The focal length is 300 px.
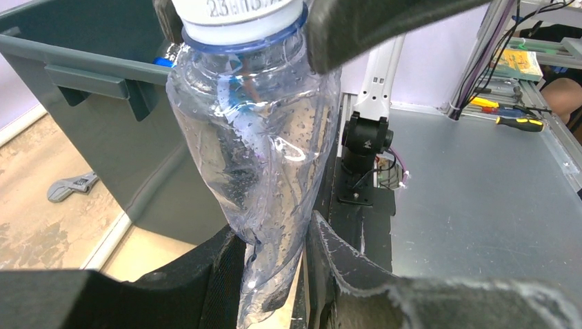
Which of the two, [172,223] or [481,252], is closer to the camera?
[172,223]

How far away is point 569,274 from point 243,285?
0.615 metres

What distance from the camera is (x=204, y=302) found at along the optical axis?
6.2cm

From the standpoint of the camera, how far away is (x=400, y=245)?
20.24 inches

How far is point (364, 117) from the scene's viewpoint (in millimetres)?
520

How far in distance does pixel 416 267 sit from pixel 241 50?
50.7 centimetres

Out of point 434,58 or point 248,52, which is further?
point 434,58

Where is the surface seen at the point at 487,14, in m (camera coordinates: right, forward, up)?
(0.423, 0.631, 0.322)

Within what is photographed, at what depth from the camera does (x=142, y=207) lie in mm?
454

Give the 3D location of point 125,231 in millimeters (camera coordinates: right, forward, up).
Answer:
(-285, 513, -115)

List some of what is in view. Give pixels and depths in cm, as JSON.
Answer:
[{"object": "bottle", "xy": [260, 137], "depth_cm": 8.3}, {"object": "wrench", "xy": [74, 187], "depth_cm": 56.9}]

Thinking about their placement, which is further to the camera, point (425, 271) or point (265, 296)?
point (425, 271)

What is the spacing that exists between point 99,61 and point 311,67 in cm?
23.6

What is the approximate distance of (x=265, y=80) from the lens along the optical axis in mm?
79

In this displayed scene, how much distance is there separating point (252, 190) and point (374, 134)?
46.5 cm

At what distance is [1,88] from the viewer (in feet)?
2.165

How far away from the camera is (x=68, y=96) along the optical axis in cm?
28.1

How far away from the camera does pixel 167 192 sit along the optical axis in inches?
15.60
